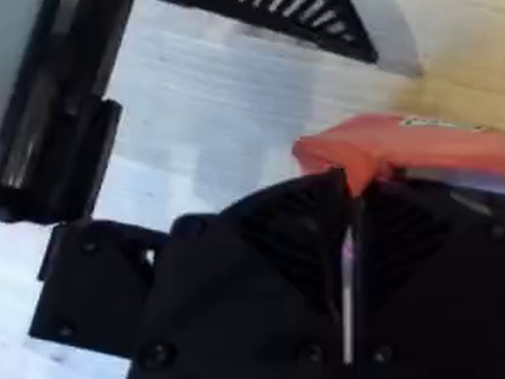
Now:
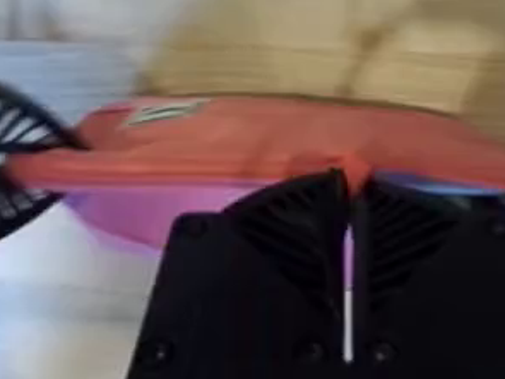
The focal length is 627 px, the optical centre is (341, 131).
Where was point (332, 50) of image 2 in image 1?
out of view
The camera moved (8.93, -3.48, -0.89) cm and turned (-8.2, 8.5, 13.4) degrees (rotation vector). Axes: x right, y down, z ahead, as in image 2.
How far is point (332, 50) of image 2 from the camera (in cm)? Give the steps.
In image 1: out of view, so can't triangulate
Depth by eye ≈ 31.6 cm
